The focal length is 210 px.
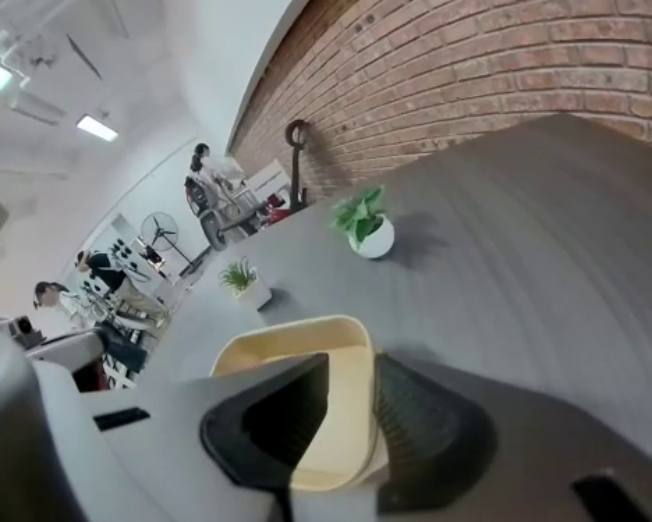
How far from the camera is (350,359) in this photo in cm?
17.6

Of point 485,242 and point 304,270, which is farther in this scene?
point 304,270

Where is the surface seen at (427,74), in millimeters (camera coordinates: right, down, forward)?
(318, -624, 498)

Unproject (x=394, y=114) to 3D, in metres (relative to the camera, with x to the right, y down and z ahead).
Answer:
(0.274, -0.612, 0.729)

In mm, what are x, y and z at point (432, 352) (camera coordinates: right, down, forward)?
(90, 81, 159)

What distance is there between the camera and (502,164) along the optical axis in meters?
0.264

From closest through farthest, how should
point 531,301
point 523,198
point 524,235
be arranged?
point 531,301 → point 524,235 → point 523,198

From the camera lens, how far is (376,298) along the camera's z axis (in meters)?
0.236

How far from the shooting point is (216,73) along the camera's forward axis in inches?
54.07

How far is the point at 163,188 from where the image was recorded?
3.596m

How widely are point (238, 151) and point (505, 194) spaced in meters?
4.044

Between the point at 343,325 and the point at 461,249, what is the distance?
163mm

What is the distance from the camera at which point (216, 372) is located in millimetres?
181

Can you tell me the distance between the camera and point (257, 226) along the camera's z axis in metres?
1.331

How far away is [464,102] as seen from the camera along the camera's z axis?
47.6 cm

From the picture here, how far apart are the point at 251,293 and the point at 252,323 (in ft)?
0.166

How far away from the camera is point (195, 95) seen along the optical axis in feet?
7.867

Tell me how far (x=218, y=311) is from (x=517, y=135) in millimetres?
759

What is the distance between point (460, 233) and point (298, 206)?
127.5cm

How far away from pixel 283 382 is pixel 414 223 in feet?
0.923

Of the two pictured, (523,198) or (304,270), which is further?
(304,270)

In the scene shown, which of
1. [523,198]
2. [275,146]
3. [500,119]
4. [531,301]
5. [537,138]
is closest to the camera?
[531,301]
